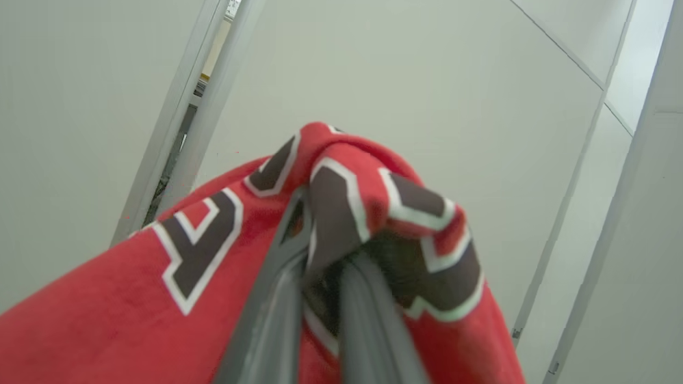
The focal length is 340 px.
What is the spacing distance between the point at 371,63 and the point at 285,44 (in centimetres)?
16.9

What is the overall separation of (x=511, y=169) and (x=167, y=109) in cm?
82.1

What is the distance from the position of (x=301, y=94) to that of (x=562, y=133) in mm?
822

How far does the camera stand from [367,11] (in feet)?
1.901

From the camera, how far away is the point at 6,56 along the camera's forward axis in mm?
357

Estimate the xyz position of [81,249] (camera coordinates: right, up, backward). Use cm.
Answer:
(-36.5, -8.2, -44.8)

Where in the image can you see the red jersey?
[95,344]

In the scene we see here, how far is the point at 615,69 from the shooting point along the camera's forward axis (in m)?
0.942

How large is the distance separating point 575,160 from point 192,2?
112.8cm

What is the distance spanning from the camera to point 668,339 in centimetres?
72.8

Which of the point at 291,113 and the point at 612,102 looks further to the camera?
the point at 612,102

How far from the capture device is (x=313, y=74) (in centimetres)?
55.9

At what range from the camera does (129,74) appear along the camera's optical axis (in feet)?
1.411

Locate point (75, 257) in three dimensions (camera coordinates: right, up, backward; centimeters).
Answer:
(-37.2, -9.3, -44.6)

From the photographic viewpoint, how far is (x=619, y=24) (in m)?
0.956

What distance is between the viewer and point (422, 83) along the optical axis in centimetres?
67.7

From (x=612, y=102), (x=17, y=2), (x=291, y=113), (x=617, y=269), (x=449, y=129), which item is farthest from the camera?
(x=612, y=102)

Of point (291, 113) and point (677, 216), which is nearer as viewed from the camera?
point (291, 113)
